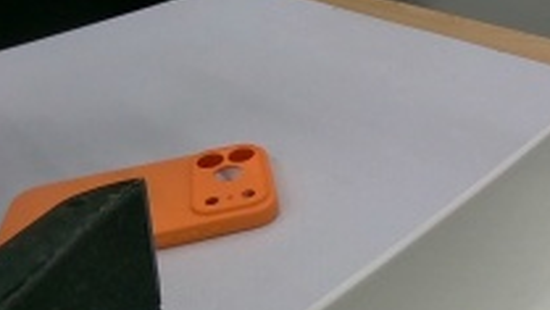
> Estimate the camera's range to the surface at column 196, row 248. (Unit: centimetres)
31.7 cm
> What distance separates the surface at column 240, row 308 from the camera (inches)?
10.8 in
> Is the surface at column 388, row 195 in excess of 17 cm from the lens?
yes
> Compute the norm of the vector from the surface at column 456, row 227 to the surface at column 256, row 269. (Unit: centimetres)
14.9 cm
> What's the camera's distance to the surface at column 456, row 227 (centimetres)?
16.4 cm
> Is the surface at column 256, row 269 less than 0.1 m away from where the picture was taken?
no
